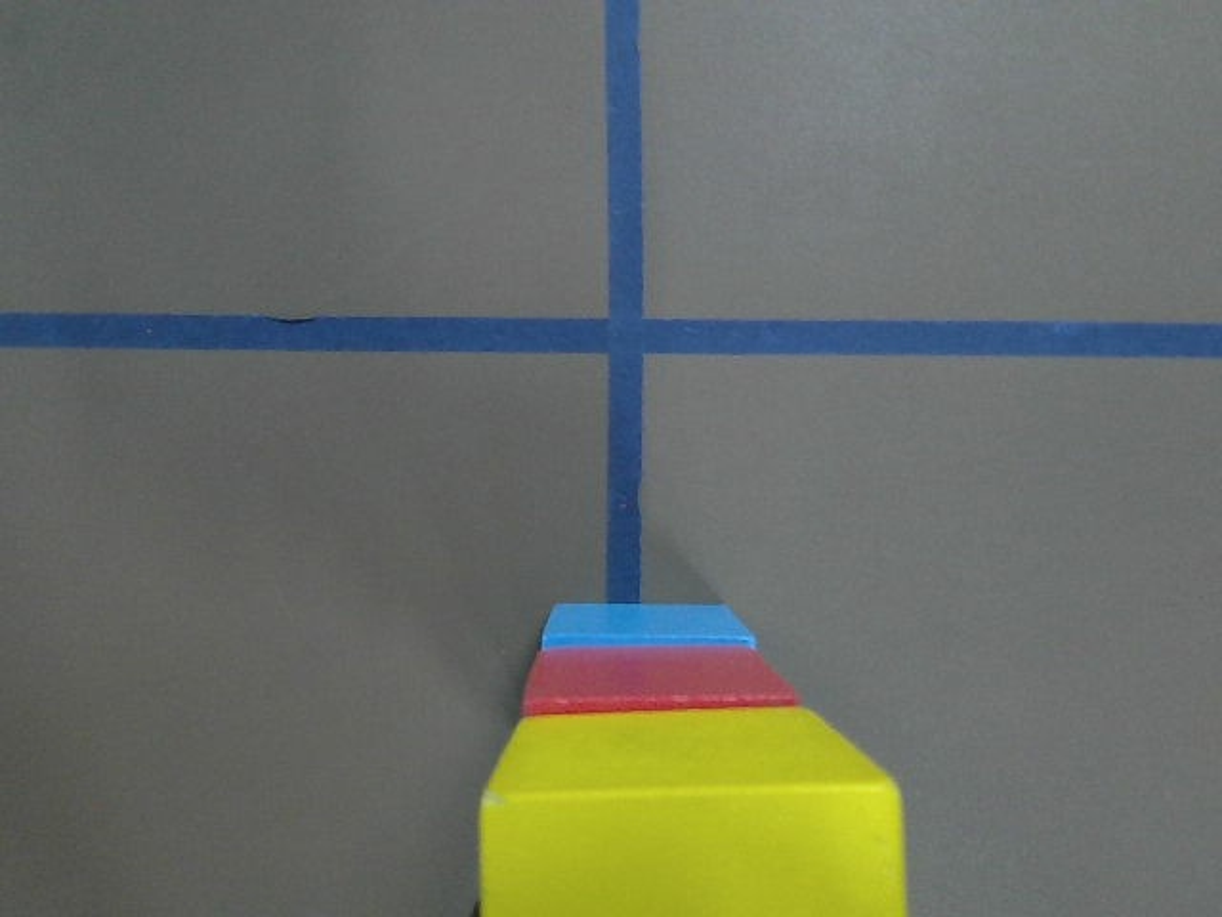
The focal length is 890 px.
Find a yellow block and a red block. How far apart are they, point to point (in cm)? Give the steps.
Yellow block: at (701, 812), depth ≈ 11.9 cm
Red block: at (592, 679), depth ≈ 17.7 cm
Gap across the image ≈ 1.6 cm
Depth gap = 17.7 - 11.9 = 5.8 cm
Straight-line distance = sqrt(gap across the image^2 + depth gap^2) = sqrt(1.6^2 + 5.8^2) = 6.0 cm
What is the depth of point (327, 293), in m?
0.257
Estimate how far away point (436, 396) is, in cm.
25.6
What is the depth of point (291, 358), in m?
0.257
